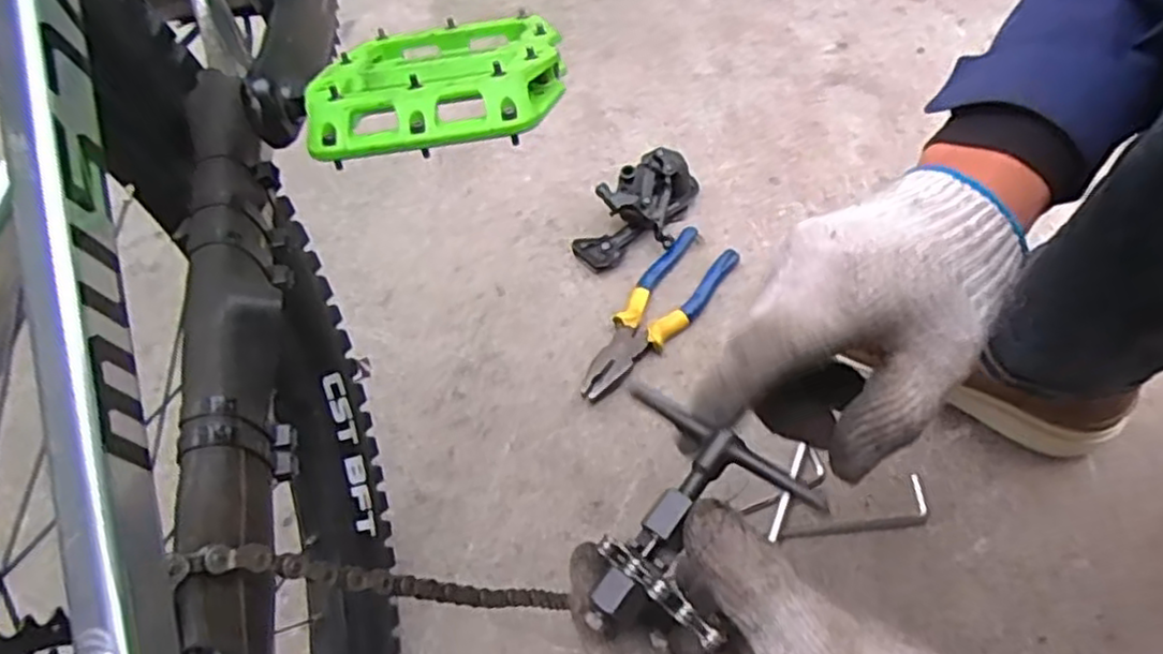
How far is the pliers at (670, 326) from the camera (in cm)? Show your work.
Edge pixels: (582, 394), (740, 256)
Physical size parallel to the image plane ≈ 18.8 cm
Apparent size = √((740 - 582)² + (394 - 256)²) = 210 px
Focal length ≈ 770 px
Distance from the camera = focal length × physical size / apparent size = 770 × 18.8 / 210 = 68.9 cm
